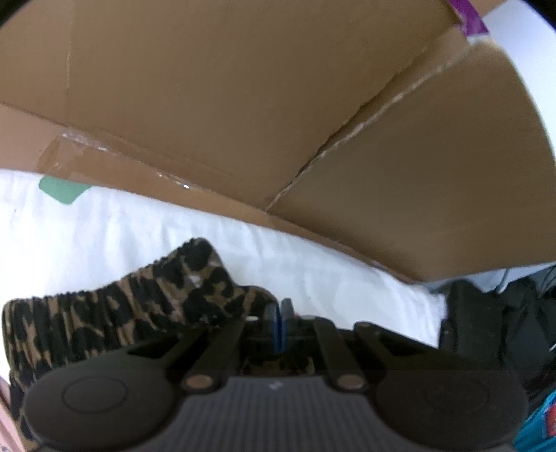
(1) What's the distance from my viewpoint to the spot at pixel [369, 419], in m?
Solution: 0.043m
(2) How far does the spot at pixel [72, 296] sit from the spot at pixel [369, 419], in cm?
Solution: 14.7cm
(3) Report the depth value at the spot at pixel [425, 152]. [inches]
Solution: 4.5in
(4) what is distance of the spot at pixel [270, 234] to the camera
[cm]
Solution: 19.8cm
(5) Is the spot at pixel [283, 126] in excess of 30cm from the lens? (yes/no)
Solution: no
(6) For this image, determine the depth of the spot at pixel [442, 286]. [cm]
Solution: 30.4cm
